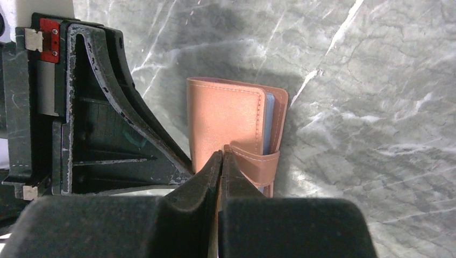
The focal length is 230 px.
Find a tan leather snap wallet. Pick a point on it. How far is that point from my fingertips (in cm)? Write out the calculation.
Where the fingertips would meet: at (223, 157), depth: about 14.9 cm
Tan leather snap wallet: at (232, 126), depth: about 15.2 cm
Forward = object depth - fingertip depth = 15.2 - 14.9 = 0.3 cm
Right of the fingertips: about 0.6 cm
Down from the fingertips: about -2.0 cm
Total distance = sqrt(forward^2 + right^2 + down^2) = sqrt(0.3^2 + 0.6^2 + (-2.0)^2) = 2.1 cm
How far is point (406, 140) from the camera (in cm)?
12.0
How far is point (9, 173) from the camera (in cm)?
12.2
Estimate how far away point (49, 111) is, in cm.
12.1
